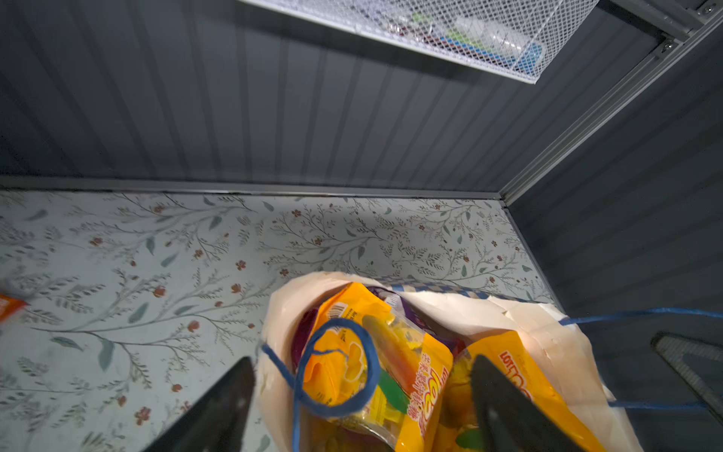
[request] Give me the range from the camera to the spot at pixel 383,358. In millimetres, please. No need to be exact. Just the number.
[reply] 247
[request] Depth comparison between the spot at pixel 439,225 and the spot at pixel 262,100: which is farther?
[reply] spot at pixel 439,225
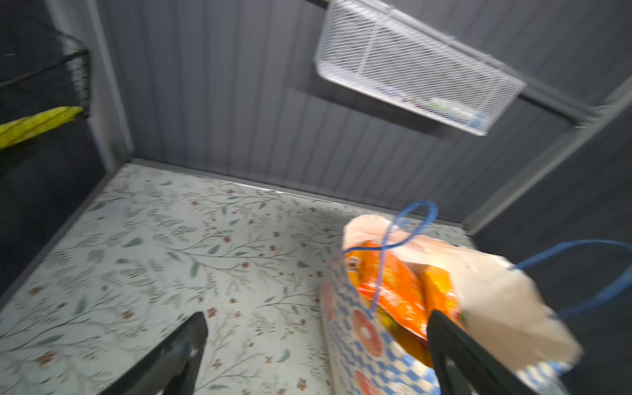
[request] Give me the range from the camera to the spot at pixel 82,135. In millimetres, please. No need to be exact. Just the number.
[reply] 465
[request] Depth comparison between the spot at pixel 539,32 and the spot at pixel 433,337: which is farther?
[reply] spot at pixel 539,32
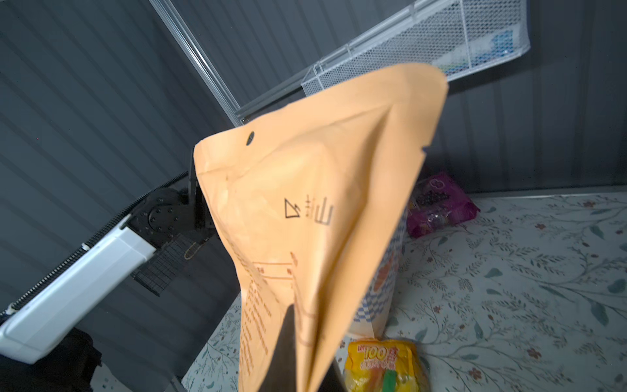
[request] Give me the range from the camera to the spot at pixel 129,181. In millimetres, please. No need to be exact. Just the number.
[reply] 636
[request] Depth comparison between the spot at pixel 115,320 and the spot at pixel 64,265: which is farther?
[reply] spot at pixel 115,320
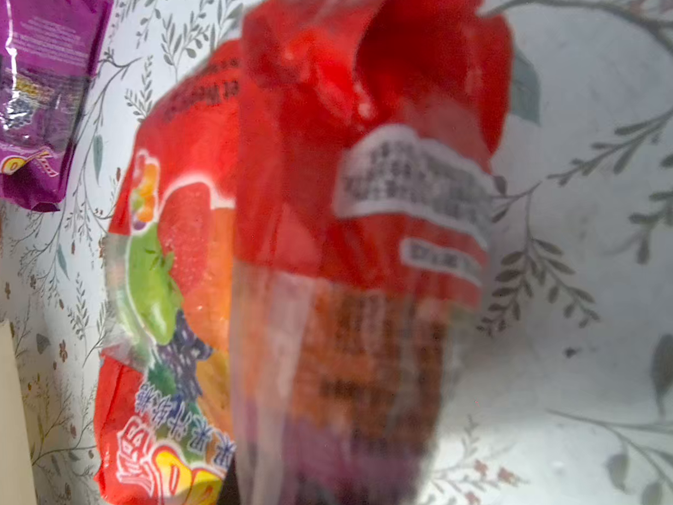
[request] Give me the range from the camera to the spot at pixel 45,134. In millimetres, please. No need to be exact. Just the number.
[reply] 224
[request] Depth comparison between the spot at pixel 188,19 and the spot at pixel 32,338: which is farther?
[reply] spot at pixel 32,338
